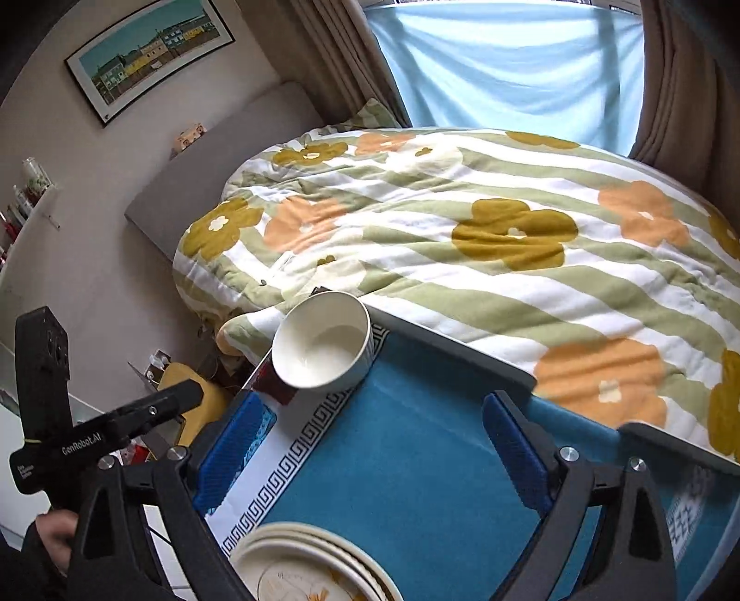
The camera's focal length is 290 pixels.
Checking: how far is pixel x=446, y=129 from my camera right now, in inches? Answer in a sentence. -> From the viewpoint of this photo, pixel x=446, y=129 is 34.4 inches away.
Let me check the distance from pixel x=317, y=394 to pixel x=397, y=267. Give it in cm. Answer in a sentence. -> Between pixel x=317, y=394 and pixel x=397, y=267, the distance is 37.2 centimeters.
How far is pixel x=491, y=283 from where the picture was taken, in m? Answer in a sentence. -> Pixel x=491, y=283 is at a depth of 0.489 meters.
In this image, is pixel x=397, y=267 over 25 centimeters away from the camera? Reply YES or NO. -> YES.
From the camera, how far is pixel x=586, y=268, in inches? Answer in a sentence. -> In this image, the depth of pixel x=586, y=268 is roughly 16.8 inches.
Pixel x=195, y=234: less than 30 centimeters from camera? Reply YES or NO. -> NO.
